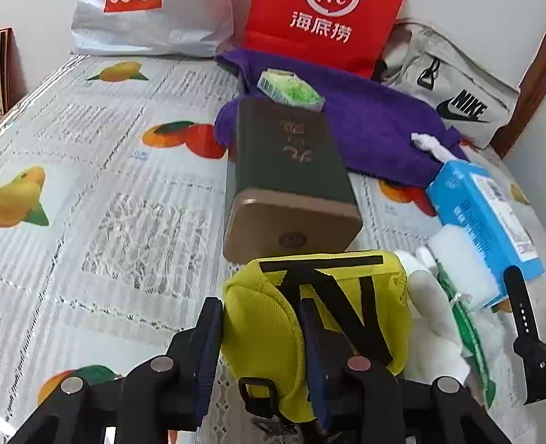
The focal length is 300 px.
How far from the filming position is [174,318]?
16.6 cm

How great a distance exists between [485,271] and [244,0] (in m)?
0.504

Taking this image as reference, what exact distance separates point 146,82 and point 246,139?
0.226 meters

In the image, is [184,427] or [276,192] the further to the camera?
[276,192]

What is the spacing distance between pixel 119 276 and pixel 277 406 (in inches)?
5.06

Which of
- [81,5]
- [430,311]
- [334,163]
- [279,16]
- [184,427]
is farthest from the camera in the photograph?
[279,16]

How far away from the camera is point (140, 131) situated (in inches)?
10.44

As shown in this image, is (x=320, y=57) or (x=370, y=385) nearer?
(x=370, y=385)

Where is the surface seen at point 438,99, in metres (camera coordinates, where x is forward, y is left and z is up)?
(0.461, -0.304, 0.225)

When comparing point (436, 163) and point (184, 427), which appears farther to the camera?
point (436, 163)

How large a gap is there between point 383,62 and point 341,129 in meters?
0.234

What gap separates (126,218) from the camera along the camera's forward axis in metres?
0.199

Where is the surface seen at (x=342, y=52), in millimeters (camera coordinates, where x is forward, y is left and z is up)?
(430, -116, 276)

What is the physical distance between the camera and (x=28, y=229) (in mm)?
167

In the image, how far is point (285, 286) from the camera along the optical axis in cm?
12.2

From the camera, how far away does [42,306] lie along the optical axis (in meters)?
0.141

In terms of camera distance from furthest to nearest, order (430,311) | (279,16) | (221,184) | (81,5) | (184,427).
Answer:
(279,16), (81,5), (221,184), (430,311), (184,427)

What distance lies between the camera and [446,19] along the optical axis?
0.463 metres

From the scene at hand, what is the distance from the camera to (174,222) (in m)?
0.210

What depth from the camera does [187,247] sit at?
0.658ft

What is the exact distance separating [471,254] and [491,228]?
1.57 inches

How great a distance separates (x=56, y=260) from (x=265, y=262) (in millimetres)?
145

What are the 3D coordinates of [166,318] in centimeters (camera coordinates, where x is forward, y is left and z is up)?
(16.4, 6.2, -5.7)
